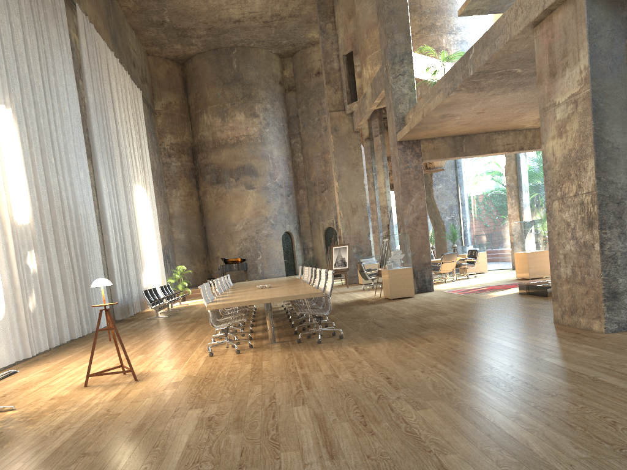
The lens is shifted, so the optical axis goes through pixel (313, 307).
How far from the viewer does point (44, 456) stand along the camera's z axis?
4.05 m

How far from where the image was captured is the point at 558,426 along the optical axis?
3485 mm

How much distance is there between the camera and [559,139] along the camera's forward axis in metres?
6.66

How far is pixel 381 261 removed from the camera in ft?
136

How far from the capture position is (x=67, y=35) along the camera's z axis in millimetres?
13372

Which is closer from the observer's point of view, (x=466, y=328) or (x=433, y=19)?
(x=466, y=328)

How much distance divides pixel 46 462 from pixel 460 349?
14.4ft

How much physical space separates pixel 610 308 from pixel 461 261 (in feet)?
42.3

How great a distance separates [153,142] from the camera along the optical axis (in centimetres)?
2437

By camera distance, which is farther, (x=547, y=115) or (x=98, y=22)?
(x=98, y=22)

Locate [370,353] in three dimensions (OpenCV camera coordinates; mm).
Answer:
(704, 562, 6615)

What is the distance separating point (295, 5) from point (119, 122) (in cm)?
964

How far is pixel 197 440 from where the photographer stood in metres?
4.02

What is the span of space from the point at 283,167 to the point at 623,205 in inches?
888

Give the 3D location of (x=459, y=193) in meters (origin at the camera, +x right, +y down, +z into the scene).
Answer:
(8.22, -6.42, 30.29)

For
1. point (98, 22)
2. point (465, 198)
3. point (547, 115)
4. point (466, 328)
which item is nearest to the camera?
point (547, 115)

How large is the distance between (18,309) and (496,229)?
107 ft

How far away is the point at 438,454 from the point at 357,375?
2310mm

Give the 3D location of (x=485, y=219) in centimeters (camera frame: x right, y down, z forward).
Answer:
(1115, -574, 3494)

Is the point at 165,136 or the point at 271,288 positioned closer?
the point at 271,288

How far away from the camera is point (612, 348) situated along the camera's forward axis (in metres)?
5.45

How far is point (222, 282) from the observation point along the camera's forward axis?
11.6 meters

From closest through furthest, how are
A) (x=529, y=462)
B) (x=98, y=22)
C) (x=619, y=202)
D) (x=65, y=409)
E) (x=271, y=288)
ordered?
(x=529, y=462), (x=65, y=409), (x=619, y=202), (x=271, y=288), (x=98, y=22)
